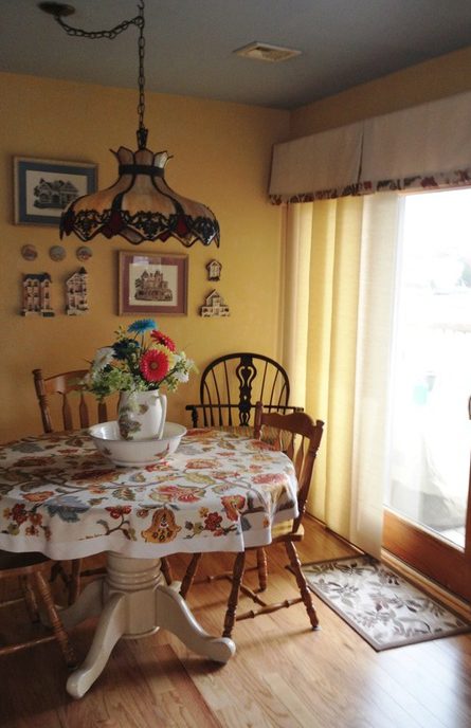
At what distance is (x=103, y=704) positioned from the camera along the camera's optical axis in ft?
7.50

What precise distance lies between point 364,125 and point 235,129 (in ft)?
3.31

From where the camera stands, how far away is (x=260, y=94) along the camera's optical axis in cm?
380

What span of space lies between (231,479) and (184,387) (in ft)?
5.90

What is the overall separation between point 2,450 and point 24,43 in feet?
6.03

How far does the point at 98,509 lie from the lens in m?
2.06

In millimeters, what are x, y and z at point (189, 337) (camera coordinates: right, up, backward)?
(-281, 167, -4066)

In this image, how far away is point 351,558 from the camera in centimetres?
351

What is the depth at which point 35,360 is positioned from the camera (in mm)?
3674

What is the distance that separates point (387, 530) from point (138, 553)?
1923 millimetres

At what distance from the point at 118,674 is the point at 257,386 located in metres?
2.19

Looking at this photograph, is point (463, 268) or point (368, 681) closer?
point (368, 681)

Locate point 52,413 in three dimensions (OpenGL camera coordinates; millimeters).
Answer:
(-1042, -280, -3750)

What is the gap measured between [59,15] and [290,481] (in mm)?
2068

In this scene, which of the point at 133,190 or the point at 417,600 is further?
the point at 417,600

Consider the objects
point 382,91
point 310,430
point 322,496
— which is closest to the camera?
point 310,430

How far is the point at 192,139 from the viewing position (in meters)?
3.94

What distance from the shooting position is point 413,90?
320cm

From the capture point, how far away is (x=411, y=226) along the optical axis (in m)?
3.43

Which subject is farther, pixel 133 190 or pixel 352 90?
pixel 352 90

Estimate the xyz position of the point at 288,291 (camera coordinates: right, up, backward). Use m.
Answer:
(0.34, 0.46, -4.21)

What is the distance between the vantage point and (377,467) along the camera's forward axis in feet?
11.5

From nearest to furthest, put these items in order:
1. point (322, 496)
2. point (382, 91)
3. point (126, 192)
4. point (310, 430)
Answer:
point (126, 192) < point (310, 430) < point (382, 91) < point (322, 496)
